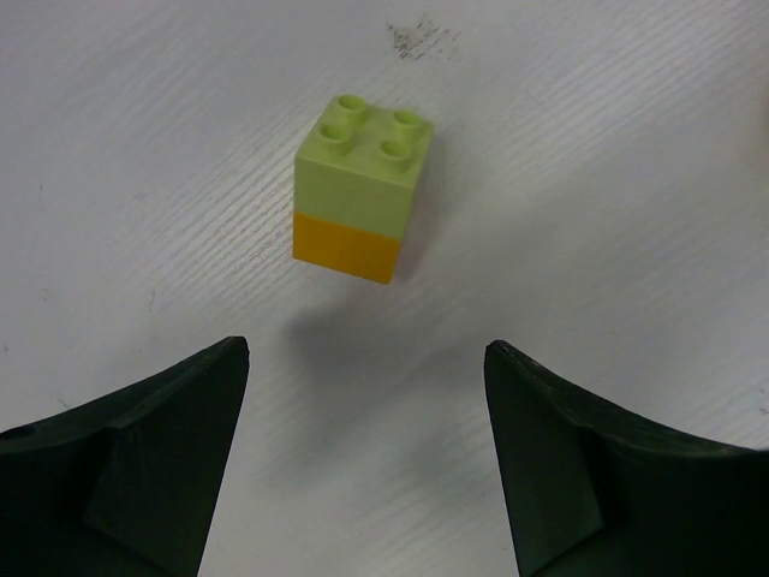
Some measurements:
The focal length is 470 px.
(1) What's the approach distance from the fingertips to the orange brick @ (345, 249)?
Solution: 0.016 meters
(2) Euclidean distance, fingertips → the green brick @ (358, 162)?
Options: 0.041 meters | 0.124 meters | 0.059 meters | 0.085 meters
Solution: 0.059 meters
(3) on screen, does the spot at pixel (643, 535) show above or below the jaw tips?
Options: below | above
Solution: below
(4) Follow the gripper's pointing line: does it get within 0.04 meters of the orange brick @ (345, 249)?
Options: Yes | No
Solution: Yes
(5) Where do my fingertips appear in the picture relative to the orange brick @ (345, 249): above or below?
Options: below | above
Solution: below
